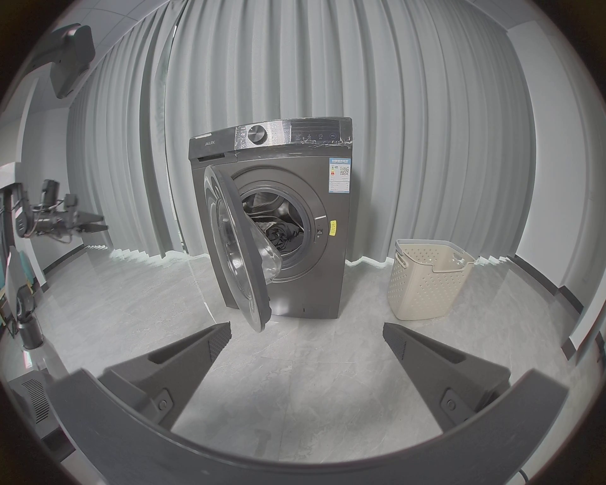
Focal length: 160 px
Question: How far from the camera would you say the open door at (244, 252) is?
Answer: ~24.8 centimeters

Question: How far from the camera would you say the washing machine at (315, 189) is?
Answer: ~51.4 centimeters

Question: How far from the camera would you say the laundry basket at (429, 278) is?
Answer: ~58.2 centimeters

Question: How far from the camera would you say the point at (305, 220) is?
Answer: ~56.4 centimeters

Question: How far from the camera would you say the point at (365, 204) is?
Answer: ~106.1 centimeters

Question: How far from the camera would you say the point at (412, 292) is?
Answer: ~62.2 centimeters

